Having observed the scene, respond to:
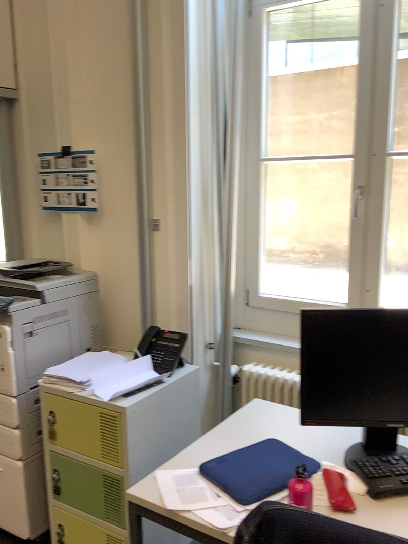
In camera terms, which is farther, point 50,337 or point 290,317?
point 290,317

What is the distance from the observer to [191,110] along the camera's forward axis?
8.07 ft

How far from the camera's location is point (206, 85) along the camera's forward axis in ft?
8.29

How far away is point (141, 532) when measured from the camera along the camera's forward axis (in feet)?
6.88

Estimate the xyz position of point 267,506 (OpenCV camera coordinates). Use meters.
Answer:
(0.13, 0.48, 1.10)

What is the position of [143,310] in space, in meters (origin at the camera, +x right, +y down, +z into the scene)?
(-0.30, 0.19, 2.67)

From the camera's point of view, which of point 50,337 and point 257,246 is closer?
point 50,337

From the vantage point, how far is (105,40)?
8.22ft

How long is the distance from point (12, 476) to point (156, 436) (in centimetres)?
74

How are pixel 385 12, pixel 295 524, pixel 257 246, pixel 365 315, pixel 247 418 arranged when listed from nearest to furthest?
pixel 295 524 → pixel 365 315 → pixel 247 418 → pixel 385 12 → pixel 257 246

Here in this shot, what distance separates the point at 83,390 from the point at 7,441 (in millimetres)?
530

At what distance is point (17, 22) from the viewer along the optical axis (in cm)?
276

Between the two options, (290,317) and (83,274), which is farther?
(290,317)

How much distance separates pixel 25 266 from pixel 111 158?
679mm

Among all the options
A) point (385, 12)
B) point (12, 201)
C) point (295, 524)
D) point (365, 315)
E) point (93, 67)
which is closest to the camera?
point (295, 524)

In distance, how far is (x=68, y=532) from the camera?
7.51ft

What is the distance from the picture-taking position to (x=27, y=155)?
9.54ft

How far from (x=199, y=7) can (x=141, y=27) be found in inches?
11.2

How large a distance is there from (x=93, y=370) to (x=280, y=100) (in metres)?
1.86

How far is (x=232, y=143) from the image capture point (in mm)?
2576

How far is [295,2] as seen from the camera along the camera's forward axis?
252 centimetres

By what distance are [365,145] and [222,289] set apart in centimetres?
93

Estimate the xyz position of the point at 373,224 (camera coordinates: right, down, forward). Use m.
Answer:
(0.77, -0.22, 2.45)
